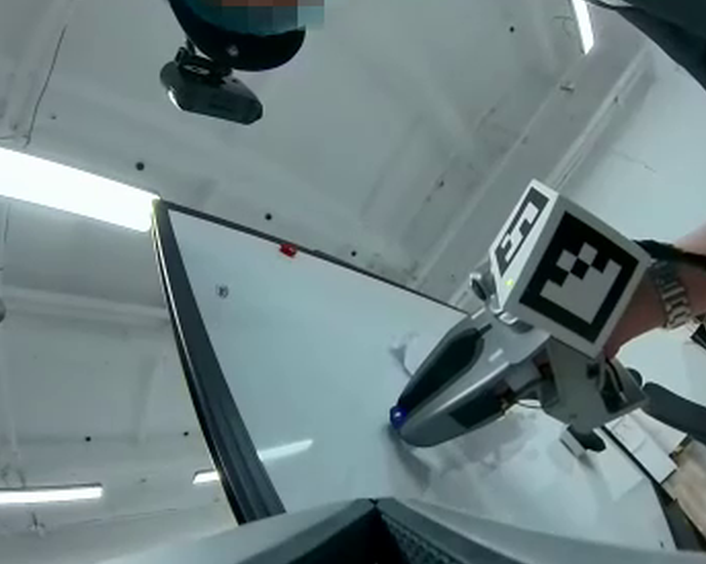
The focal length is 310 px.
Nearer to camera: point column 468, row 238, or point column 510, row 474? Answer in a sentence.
Point column 510, row 474 is in front.
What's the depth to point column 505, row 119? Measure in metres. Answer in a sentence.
Point column 505, row 119 sits about 3.52 m away.
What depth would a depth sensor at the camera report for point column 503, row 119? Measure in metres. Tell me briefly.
3.51 m or so.
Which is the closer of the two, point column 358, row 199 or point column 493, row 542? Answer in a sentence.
Point column 493, row 542 is closest.
